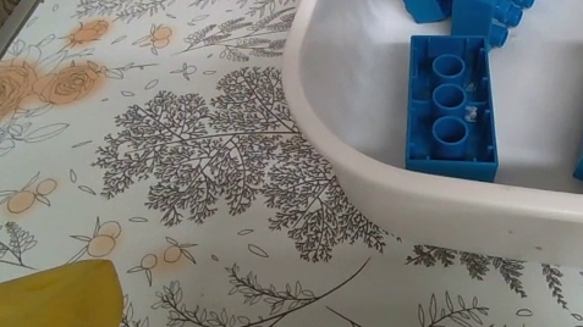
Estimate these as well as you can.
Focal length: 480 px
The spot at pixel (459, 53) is 21 millimeters above the table.
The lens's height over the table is 169 millimeters.
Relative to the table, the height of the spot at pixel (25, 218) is 0 millimeters.
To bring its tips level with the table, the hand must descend 75 millimeters.
